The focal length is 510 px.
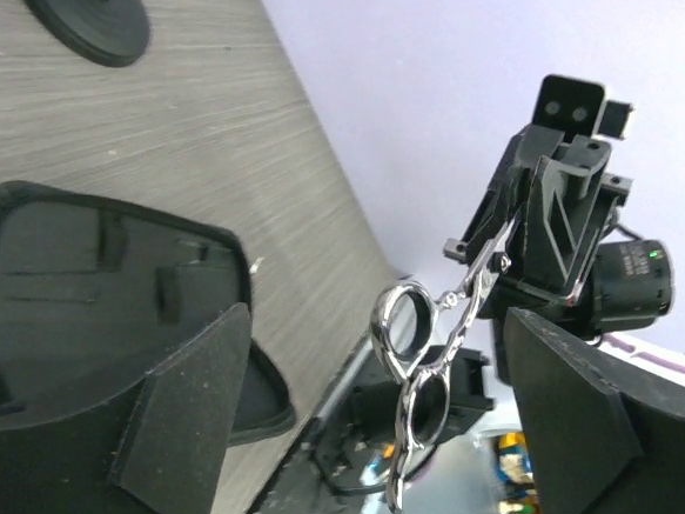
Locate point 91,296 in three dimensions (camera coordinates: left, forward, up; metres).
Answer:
(0.164, 0.347, -0.026)

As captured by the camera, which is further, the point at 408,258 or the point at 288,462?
the point at 408,258

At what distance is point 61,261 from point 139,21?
0.811 feet

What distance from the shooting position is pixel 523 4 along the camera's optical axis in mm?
615

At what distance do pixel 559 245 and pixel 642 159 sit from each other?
458mm

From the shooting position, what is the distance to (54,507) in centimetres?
6.6

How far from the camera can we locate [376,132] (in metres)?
0.738

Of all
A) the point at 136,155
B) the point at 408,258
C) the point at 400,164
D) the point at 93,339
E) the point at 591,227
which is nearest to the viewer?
the point at 591,227

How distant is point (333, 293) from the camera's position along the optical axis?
2.021ft

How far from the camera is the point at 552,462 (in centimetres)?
10.5

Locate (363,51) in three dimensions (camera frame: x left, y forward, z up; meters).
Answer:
(-0.031, 0.708, 0.288)

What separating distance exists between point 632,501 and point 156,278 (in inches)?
14.51

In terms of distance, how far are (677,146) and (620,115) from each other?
0.370 m

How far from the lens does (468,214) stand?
734 mm

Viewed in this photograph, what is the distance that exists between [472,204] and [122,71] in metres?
0.476

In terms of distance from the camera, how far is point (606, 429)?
7.9 centimetres

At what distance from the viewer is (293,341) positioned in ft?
1.713

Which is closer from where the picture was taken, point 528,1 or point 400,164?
point 528,1

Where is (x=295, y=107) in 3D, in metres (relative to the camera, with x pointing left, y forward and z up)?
(0.062, 0.688, 0.200)

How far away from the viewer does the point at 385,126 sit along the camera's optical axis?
732 mm

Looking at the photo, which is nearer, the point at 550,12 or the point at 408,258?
the point at 550,12

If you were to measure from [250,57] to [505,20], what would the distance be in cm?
32.5

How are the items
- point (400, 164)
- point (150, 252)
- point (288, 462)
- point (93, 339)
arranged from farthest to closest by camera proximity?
point (400, 164)
point (288, 462)
point (150, 252)
point (93, 339)
